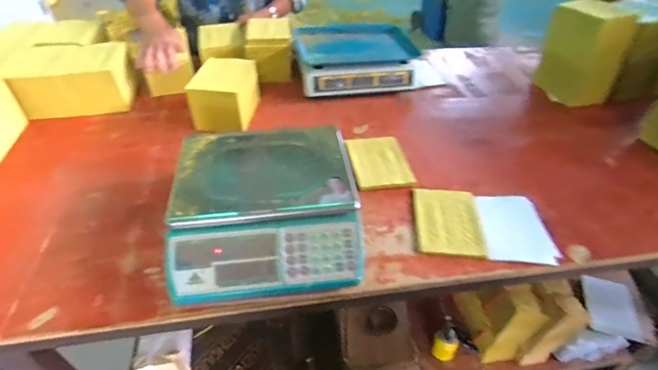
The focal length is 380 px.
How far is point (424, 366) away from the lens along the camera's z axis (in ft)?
3.328

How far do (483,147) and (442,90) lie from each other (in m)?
0.275

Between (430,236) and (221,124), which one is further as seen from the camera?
(221,124)

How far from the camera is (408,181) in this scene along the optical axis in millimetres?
767

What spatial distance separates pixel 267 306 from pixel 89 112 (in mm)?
691

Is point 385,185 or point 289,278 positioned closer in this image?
point 289,278

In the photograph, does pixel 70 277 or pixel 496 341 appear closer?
pixel 70 277

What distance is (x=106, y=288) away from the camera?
59.0 cm

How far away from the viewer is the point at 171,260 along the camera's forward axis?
55.7cm

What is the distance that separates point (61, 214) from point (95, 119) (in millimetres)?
312

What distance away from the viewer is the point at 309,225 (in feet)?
1.925

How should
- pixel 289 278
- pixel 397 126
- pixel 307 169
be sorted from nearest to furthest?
pixel 289 278 < pixel 307 169 < pixel 397 126

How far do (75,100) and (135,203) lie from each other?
36.8 cm

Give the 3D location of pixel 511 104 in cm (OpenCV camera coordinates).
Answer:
(50.2, -22.2, 104.0)

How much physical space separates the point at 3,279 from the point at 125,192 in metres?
0.228

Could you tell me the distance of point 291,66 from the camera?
1.050m

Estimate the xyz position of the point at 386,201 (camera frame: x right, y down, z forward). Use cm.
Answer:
(11.4, 3.3, 75.7)

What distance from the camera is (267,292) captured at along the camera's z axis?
22.31 inches

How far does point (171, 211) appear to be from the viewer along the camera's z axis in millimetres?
582

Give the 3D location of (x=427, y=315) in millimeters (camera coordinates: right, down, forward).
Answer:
(288, 383, 1110)

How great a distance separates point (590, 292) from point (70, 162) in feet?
4.176

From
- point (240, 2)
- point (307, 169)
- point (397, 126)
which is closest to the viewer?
point (307, 169)

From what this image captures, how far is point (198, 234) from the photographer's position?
56.6 cm
